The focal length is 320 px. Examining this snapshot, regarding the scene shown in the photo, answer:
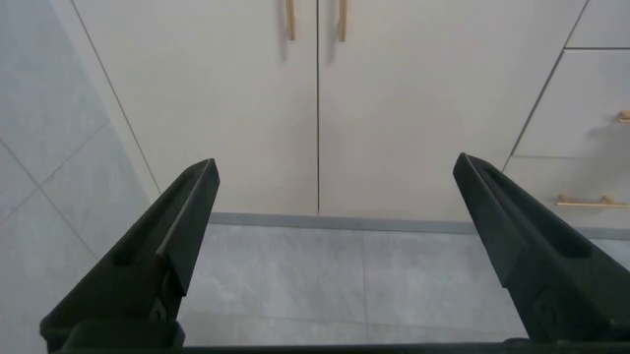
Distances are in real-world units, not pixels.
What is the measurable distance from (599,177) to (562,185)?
0.072 meters

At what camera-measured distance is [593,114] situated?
595 mm

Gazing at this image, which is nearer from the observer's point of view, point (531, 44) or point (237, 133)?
point (531, 44)

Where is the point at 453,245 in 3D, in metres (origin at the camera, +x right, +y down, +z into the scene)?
(0.385, 0.168, 0.883)

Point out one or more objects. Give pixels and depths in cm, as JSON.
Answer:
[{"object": "double doors", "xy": [394, 108], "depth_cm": 60.6}]

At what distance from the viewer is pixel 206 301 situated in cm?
77.7

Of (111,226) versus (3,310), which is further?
(111,226)

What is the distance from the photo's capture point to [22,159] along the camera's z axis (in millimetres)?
478

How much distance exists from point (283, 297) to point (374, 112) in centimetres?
49.0

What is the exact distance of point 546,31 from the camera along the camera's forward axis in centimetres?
49.3

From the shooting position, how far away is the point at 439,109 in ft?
1.965

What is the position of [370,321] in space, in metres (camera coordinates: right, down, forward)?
(0.130, 0.315, 0.737)

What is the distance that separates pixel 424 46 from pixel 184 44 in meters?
0.408

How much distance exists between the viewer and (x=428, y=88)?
572 mm

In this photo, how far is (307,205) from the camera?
80.3 cm

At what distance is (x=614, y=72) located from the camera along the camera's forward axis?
54.0cm

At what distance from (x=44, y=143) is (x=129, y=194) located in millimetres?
237

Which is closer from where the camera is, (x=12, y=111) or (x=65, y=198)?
(x=12, y=111)
